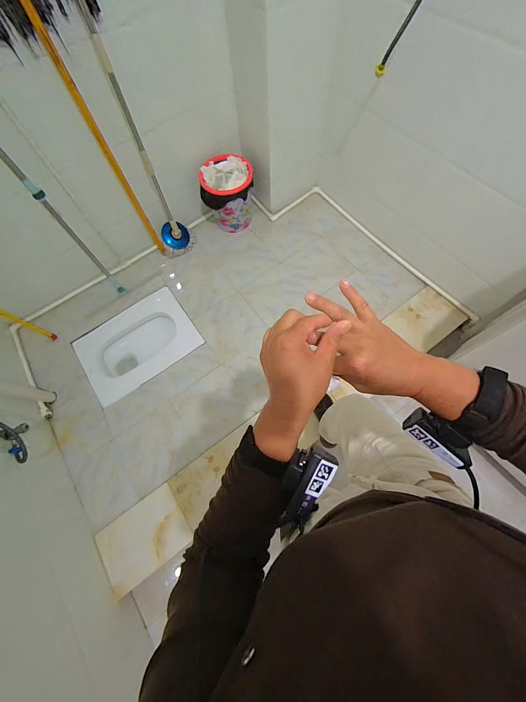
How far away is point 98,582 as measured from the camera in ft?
3.209

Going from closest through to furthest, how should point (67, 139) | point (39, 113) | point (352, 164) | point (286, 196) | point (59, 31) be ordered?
1. point (59, 31)
2. point (39, 113)
3. point (67, 139)
4. point (352, 164)
5. point (286, 196)

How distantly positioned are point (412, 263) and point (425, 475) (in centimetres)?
125.5

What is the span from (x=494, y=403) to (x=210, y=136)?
5.348 ft

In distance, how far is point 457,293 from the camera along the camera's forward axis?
1.252m

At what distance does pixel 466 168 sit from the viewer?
3.295ft

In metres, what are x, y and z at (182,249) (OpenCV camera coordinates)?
(-0.475, -0.593, 1.526)

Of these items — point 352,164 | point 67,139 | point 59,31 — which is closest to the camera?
point 59,31

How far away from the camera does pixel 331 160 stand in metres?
1.380

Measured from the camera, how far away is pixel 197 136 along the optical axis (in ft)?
4.168

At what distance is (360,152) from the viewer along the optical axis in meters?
1.278

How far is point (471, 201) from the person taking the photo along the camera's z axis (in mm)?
1050

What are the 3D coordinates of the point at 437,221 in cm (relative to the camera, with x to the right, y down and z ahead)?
(80.1, -59.4, 119.1)

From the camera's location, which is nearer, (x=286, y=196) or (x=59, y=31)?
(x=59, y=31)

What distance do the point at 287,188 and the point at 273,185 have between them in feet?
0.318

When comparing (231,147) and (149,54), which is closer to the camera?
(149,54)

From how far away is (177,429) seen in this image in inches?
47.61

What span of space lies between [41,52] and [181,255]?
834mm

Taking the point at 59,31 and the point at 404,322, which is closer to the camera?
the point at 59,31

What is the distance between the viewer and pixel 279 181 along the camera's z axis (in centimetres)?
143.3

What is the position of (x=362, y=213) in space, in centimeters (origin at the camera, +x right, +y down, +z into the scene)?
(56.4, -77.8, 147.0)

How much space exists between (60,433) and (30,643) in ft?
2.475

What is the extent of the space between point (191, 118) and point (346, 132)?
2.409ft
